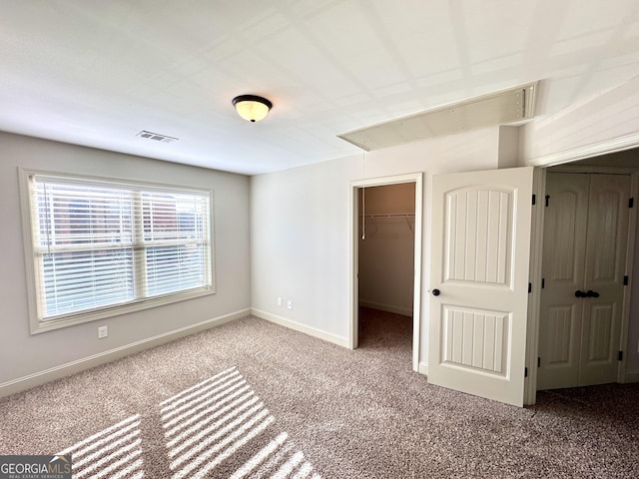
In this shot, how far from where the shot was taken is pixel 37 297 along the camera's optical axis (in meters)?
2.55

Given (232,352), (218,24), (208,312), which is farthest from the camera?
(208,312)

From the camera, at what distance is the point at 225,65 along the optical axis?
55.7 inches

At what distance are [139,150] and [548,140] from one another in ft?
12.9

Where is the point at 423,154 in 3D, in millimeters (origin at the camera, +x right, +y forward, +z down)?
(1062, 2662, -869)

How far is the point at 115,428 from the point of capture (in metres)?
1.99

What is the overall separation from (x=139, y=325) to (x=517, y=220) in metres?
4.23

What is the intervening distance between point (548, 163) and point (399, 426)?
2.35 m

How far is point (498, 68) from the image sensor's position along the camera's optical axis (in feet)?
4.75

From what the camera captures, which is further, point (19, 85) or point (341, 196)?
point (341, 196)

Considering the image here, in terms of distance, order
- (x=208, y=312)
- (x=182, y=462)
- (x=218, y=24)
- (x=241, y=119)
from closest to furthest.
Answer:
(x=218, y=24) < (x=182, y=462) < (x=241, y=119) < (x=208, y=312)

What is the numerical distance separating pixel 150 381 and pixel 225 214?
7.89 feet

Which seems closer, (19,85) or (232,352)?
(19,85)

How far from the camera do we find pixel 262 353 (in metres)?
3.20

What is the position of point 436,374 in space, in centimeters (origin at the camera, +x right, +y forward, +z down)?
(114, 254, 131)

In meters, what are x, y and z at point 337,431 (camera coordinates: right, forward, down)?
(0.14, 1.96, 1.44)

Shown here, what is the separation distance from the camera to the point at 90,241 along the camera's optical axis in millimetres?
2885

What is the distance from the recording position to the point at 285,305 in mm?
4086

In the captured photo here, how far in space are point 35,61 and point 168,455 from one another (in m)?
2.45

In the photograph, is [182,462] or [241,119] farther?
[241,119]

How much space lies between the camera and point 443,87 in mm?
1651

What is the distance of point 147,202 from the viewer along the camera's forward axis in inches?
132

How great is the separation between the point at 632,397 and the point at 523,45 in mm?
3111
